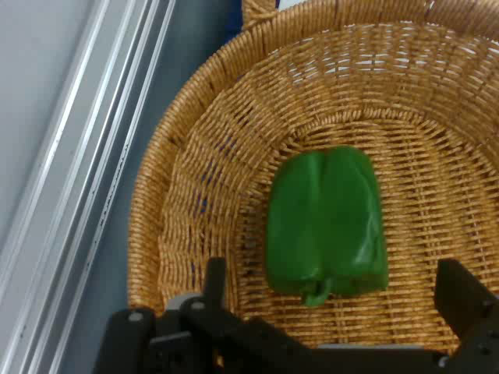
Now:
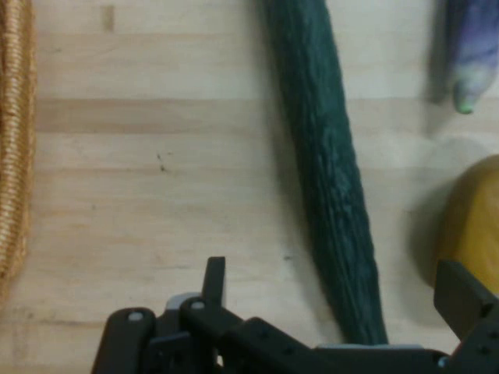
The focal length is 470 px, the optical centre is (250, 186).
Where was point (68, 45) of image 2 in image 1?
out of view
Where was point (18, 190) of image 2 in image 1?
out of view
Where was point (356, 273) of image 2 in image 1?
out of view
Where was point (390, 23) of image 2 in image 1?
out of view
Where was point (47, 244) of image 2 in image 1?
out of view
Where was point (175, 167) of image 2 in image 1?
out of view
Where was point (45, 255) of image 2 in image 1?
out of view
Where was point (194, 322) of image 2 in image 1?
on the gripper
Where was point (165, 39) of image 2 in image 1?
out of view
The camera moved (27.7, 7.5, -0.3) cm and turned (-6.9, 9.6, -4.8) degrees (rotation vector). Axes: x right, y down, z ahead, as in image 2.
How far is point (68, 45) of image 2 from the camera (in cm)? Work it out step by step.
Same point in image 1: out of view, so can't triangulate
Depth ≈ 32.0 cm
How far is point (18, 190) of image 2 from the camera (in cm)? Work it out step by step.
Same point in image 1: out of view, so can't triangulate
Depth ≈ 27.7 cm
